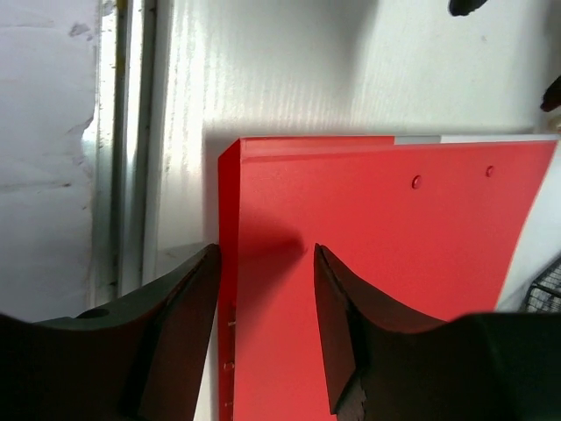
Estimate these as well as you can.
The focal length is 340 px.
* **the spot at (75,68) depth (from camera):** 0.100 meters.
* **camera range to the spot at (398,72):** 0.185 meters.
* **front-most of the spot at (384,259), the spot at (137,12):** The spot at (137,12).
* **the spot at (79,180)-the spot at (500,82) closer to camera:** The spot at (79,180).
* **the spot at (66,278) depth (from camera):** 0.113 meters.
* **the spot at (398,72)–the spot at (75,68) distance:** 0.154 meters.
